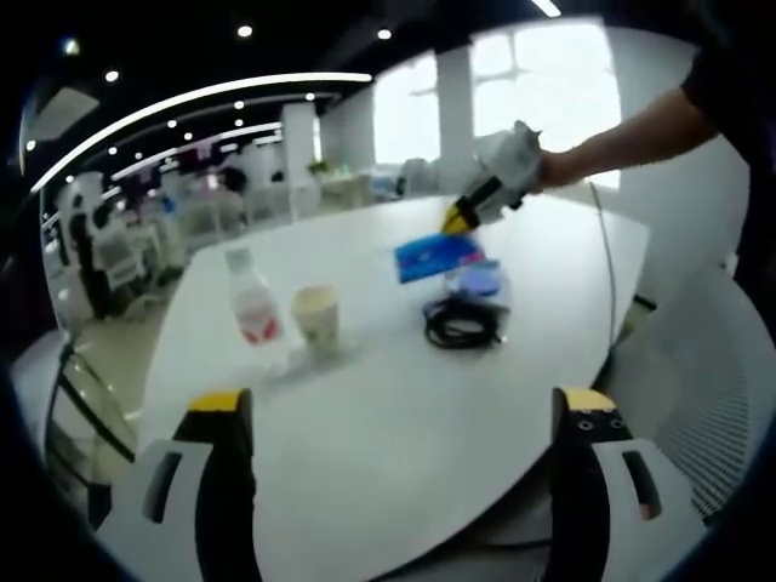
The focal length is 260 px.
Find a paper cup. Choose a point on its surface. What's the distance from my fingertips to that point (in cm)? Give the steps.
Where the fingertips would meet: at (393, 384), depth ~ 12.4 cm
Paper cup: at (313, 306), depth ~ 32.3 cm
Forward = object depth - fingertip depth = 32.3 - 12.4 = 19.9 cm
Right of the fingertips ~ -10.8 cm
Down from the fingertips ~ -2.3 cm
Distance = sqrt(forward**2 + right**2 + down**2) = sqrt(19.9**2 + (-10.8)**2 + (-2.3)**2) = 22.8 cm
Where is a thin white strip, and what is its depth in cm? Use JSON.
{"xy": [295, 78], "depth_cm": 289.8}
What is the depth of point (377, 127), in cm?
411.2
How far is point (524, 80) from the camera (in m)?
1.819
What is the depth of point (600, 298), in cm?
42.2
